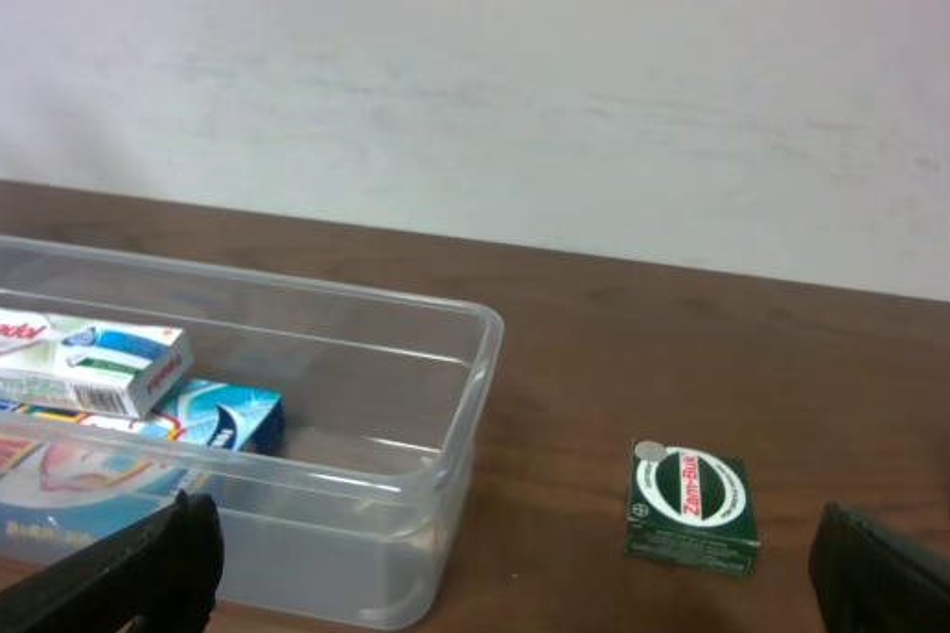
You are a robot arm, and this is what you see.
### If you measured straight from the white Panadol box at (52, 359) to the green Zam-Buk box at (691, 514) with a ruler, what would you get?
[A] 21.2 centimeters [B] 13.7 centimeters [C] 32.6 centimeters
C

### Test: the green Zam-Buk box at (691, 514) width greater than 4 centimeters?
[A] Yes [B] No
A

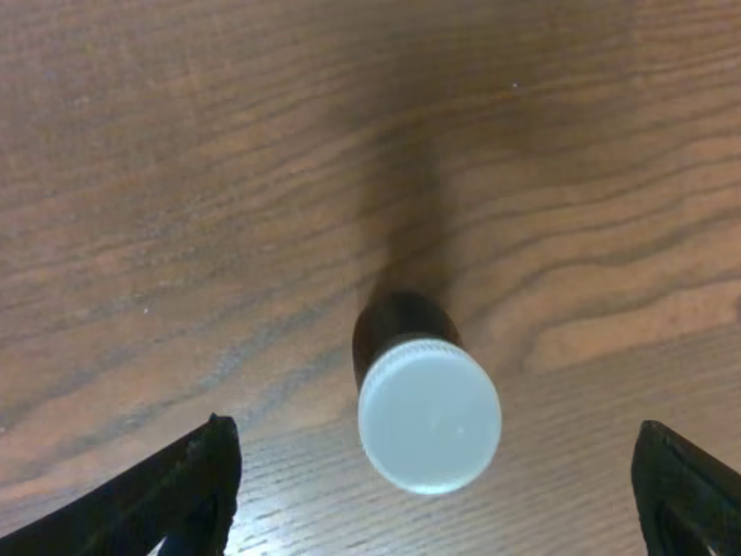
### Test: the white cap width greater than 6 centimeters?
[A] Yes [B] No
B

